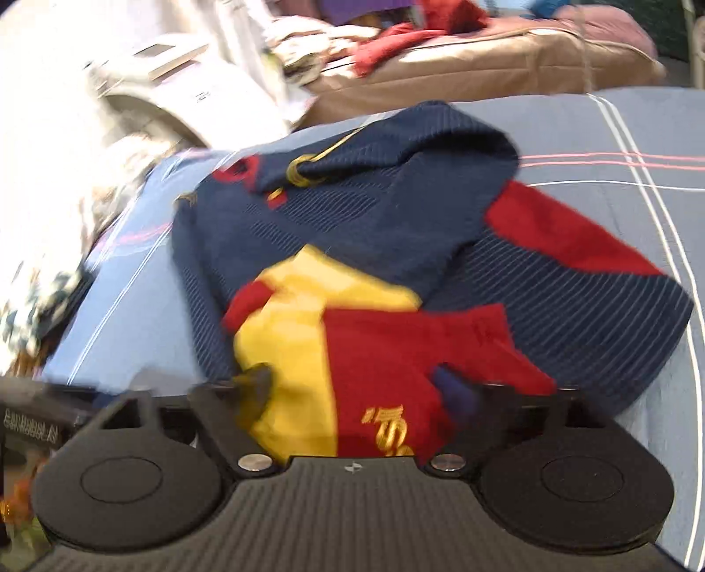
### Check whether the distance from the camera to the spot located at (485, 71) exceeds 36 cm. Write 1 for yes and 0 for no.
1

### How far is point (377, 249) from me, looking through this camera? (in cm) No need to be exact. Digits only.
23

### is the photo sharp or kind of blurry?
kind of blurry

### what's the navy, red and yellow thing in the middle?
it's a piece of clothing that looks like a knit sweater.

### hey which is further back, point (90, 309) or point (218, 498)
point (90, 309)

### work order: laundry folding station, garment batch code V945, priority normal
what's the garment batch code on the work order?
V945

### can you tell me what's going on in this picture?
a black gripper is reaching toward a crumpled navy, red and yellow garment lying on a blue-grey cloth with striped lines, with more fabric piled up in the background.

### nearer the camera? the white machine located at (176, 66) or point (402, 9)
white machine located at (176, 66)

